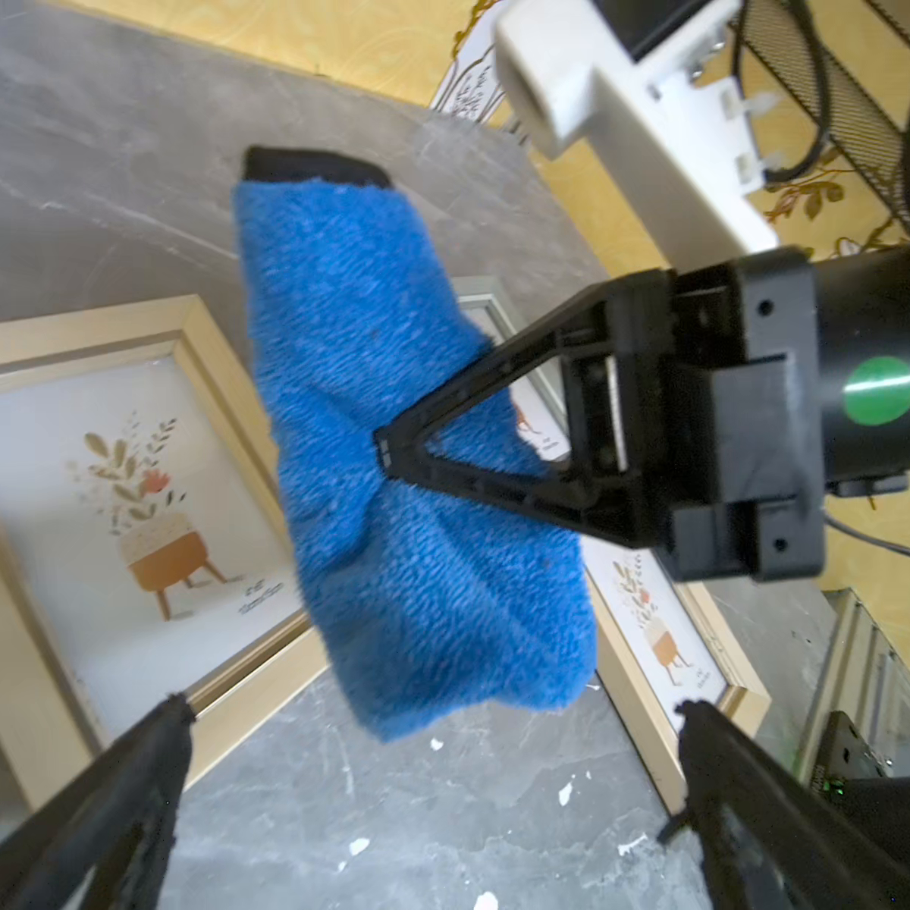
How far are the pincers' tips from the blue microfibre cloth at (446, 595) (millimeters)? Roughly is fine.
44 mm.

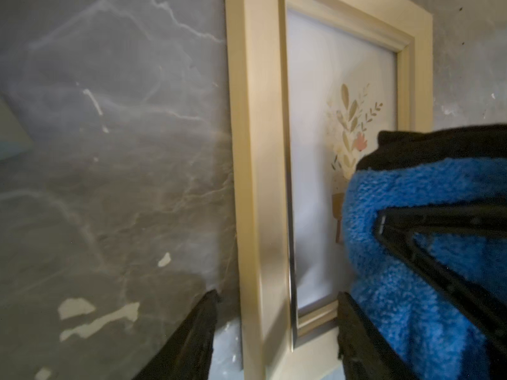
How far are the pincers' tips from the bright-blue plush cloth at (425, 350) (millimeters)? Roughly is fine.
56 mm.

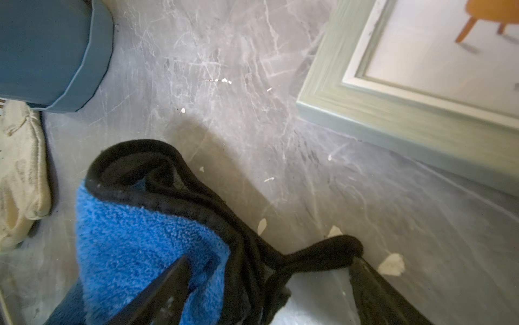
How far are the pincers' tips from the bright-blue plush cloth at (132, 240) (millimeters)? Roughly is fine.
68 mm.

